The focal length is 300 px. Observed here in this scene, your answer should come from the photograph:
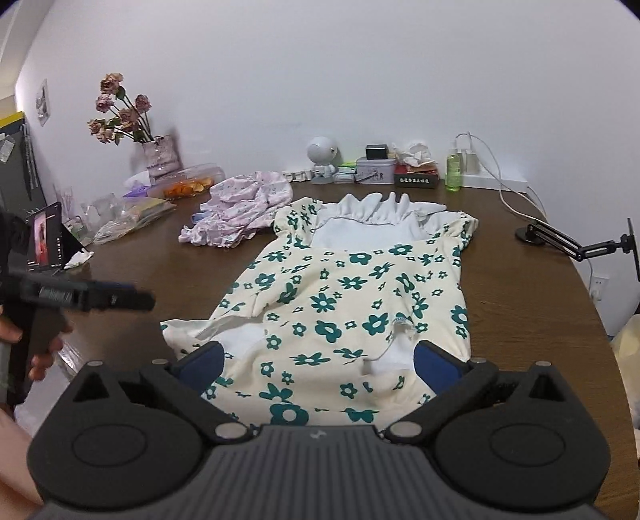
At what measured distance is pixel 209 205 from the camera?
1.983ft

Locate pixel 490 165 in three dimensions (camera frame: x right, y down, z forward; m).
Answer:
(0.423, -0.266, 0.627)

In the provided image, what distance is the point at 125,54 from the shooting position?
84.3 cm

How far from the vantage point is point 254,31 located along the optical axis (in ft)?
2.178

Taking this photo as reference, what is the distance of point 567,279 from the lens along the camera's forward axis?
31.1cm

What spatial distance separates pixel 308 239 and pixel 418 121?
463mm

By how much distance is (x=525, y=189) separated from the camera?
59.1 centimetres

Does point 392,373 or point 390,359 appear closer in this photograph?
point 392,373

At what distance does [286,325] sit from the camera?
292 millimetres

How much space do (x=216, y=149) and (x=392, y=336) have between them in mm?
957

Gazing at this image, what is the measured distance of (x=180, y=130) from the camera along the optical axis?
973mm

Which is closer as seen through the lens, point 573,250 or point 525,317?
point 525,317

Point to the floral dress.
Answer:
(352,303)

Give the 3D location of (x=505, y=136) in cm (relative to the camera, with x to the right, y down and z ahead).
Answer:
(45.7, -33.6, 57.9)

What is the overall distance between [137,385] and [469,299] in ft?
1.109

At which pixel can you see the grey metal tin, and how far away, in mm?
[375,169], 722 mm

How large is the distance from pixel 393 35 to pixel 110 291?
0.778m

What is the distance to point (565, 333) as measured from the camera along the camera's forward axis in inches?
9.40

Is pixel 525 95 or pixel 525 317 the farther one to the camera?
pixel 525 95
